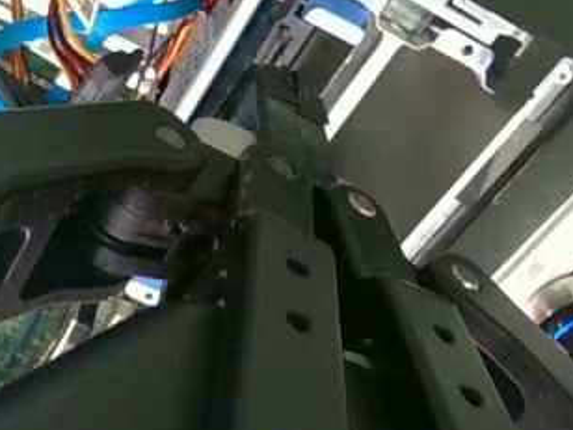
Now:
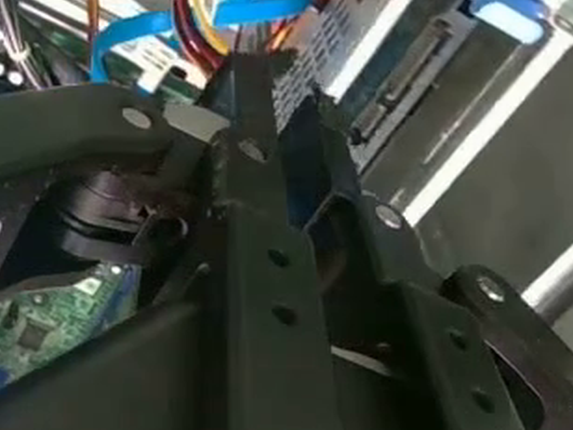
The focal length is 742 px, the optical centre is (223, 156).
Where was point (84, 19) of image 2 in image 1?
[9, 20]
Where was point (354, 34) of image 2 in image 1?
[217, 37]
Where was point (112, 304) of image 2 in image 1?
hidden
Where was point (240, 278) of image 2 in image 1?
on the gripper
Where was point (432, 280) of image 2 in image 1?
on the gripper
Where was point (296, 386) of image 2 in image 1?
on the gripper
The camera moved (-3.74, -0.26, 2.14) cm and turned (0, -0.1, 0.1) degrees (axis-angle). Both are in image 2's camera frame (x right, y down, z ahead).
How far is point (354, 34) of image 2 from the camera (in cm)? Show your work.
Match in image 1: (217, 37)
Lens distortion: small
With the camera's turn undone = (217, 37) rotated by (0, 0.1, -0.1) degrees = (218, 37)
Parallax in x = 218 - 354 = -136 px
Pixels from centre = 218 - 223 = -5 px
Depth = (focal length * move right - pixels from centre * move ahead) / parallax = (742 * (-3.74) - (-5) * 2.14) / (-136) = (-2775.08 - (-10.7)) / (-136) = -2764.38 / (-136) = 20.3 cm
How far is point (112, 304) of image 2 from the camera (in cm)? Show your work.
Match in image 1: hidden, so can't triangulate
Depth by eye: about 40.6 cm
